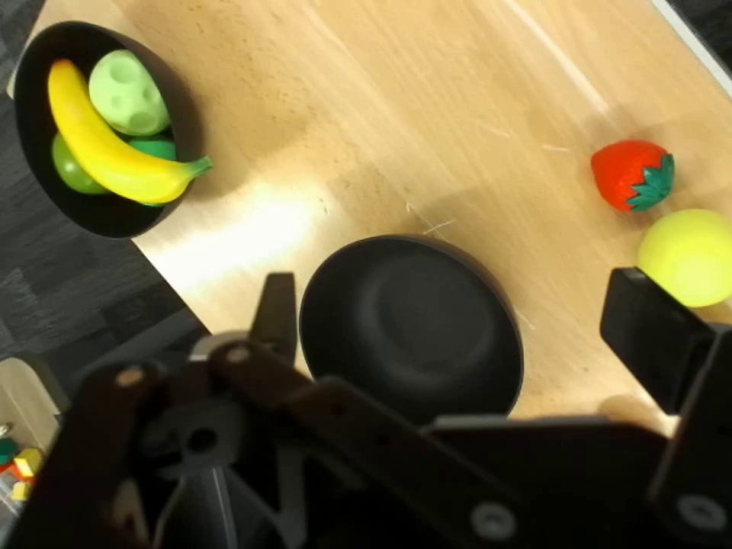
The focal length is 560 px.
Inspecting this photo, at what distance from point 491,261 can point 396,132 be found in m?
0.121

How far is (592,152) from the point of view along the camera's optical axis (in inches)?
14.74

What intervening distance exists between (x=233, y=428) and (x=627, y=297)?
0.106m

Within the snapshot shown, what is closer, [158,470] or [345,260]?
[158,470]

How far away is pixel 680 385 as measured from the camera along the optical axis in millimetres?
124

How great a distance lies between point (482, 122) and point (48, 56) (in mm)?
344

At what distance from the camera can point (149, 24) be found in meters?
0.501

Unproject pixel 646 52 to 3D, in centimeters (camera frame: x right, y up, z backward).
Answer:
(17.5, 13.9, -35.0)

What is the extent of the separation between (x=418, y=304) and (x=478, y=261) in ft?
0.209

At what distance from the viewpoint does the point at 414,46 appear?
0.408 metres

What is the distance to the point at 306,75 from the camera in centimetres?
44.9

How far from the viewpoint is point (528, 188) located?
1.291 ft

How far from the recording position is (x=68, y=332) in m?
1.800

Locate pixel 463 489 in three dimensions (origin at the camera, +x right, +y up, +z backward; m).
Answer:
(0.012, -0.027, -0.070)

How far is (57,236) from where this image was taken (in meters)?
1.716

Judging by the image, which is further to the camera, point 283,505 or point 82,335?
point 82,335

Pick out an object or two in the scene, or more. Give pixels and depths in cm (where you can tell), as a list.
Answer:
- yellow banana (98,149): 42.0 cm
- lime-green ball (74,170)
- strawberry (618,174): 32.2 cm
- pale dimpled ball (128,91): 43.5 cm

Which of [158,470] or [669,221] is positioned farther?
[669,221]
